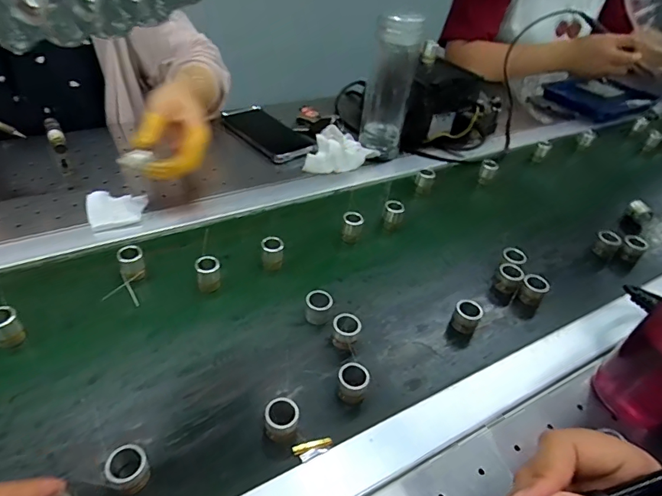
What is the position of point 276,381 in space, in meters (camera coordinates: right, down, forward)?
(-0.047, 0.114, 0.374)

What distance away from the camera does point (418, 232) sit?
1.984ft

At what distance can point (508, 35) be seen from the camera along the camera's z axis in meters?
1.321

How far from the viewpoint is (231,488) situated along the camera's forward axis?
311 millimetres

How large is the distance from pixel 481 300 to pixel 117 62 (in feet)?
2.055

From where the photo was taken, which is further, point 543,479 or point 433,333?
point 433,333

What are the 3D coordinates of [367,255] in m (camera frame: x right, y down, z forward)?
(0.044, 0.010, 0.531)

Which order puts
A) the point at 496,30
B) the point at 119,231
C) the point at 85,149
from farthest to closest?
the point at 496,30
the point at 85,149
the point at 119,231

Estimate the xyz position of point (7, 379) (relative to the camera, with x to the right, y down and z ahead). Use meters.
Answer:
(-0.265, 0.108, 0.352)

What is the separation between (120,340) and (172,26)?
510 mm

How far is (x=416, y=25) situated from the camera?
1.977ft

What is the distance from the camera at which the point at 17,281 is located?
1.396 feet

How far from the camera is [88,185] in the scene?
1.841 feet

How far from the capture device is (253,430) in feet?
1.125

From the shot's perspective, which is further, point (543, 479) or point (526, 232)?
point (526, 232)

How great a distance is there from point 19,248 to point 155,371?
22.9cm

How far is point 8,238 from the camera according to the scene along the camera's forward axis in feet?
1.534

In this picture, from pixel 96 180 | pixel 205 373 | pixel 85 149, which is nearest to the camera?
pixel 205 373

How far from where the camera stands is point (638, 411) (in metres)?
0.385

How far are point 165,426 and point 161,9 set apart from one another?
11.38 inches

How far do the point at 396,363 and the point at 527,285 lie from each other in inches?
7.08

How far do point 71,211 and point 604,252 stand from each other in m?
0.663

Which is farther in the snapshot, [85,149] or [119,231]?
[85,149]
